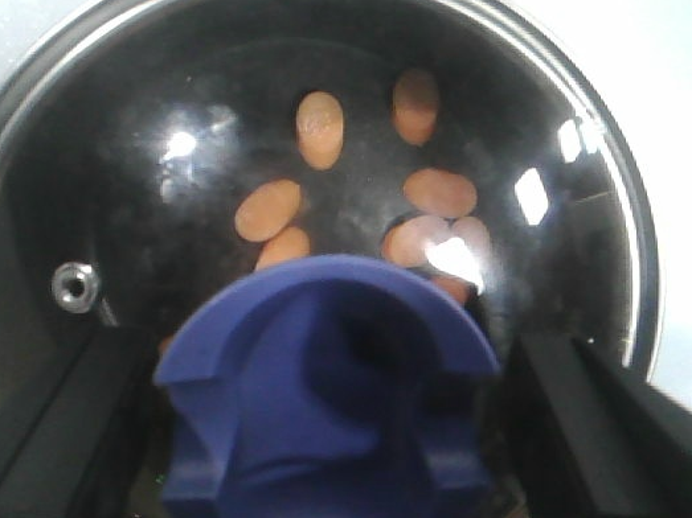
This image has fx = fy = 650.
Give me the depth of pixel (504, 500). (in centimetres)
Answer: 18.0 centimetres.
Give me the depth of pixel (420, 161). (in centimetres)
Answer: 22.4 centimetres.
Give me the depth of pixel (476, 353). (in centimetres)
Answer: 10.1 centimetres.
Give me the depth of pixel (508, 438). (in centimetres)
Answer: 10.5 centimetres.
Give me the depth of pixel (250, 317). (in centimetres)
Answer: 9.9 centimetres.
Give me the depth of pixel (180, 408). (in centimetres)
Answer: 9.6 centimetres.
